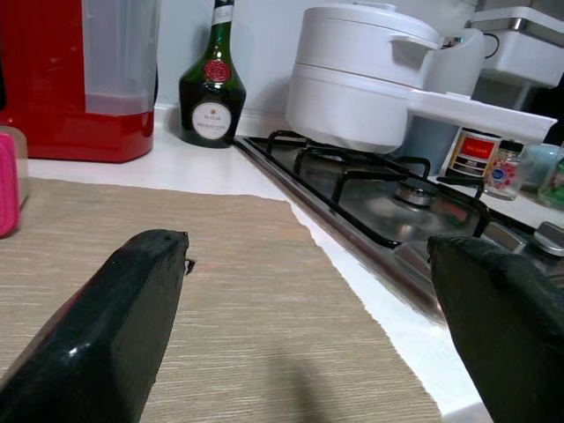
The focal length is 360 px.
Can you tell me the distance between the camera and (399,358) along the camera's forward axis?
18.3 centimetres

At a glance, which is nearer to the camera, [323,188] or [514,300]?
[514,300]

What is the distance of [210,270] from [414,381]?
5.17 inches

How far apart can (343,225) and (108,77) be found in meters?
0.281

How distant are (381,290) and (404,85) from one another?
32.2 cm

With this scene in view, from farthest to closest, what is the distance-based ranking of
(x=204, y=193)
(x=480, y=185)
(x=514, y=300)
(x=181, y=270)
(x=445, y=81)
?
(x=445, y=81) > (x=480, y=185) > (x=204, y=193) > (x=181, y=270) > (x=514, y=300)

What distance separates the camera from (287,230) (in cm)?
30.9

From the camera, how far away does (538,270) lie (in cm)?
6.9

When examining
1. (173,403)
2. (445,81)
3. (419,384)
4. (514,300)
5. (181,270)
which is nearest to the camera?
(514,300)

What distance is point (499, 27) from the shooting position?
0.725m

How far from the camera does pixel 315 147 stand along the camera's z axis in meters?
0.524

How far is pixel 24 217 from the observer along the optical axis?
248 mm

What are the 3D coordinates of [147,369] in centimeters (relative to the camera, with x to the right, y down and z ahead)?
(-2.7, 3.3, 7.2)

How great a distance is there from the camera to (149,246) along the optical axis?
79 mm

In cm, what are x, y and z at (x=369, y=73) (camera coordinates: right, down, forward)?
(11.3, -16.9, 45.0)

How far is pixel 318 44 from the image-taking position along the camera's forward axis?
1.538ft

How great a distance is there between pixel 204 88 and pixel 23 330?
42.4cm

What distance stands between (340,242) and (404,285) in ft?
0.240

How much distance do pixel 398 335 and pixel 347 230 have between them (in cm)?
12.4

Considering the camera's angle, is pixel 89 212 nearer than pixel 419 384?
No

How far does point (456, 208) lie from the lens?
42.6 cm

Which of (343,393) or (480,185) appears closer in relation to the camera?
(343,393)

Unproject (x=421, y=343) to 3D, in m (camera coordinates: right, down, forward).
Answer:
(0.083, 0.080, 0.208)
